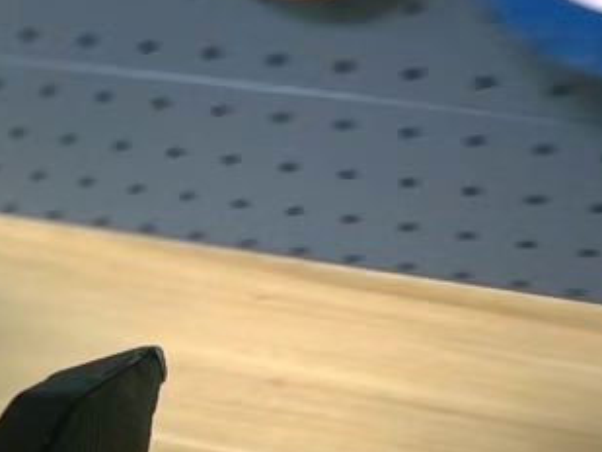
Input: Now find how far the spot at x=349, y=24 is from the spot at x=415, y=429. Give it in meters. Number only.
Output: 0.154
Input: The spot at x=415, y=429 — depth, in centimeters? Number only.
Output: 29.5
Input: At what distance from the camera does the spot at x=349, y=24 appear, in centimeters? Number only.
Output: 26.7
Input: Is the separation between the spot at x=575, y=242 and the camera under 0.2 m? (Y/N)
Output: N
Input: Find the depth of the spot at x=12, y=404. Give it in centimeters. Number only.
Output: 7.8
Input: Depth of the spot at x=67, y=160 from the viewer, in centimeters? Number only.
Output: 36.1
